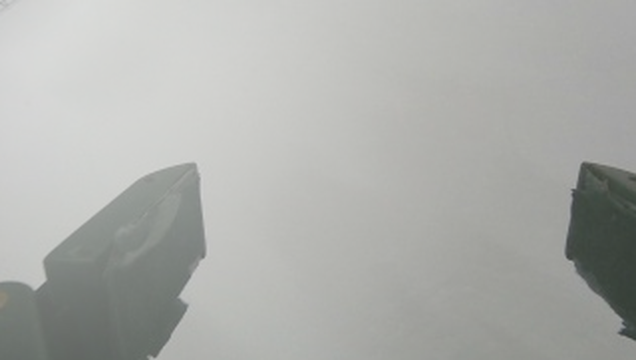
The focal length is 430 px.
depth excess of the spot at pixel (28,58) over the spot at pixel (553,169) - 12 centimeters
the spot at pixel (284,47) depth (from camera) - 25 centimeters
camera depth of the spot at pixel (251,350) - 17 centimeters
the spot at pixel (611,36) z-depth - 20 centimeters
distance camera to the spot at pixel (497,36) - 22 centimeters
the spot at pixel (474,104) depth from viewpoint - 20 centimeters
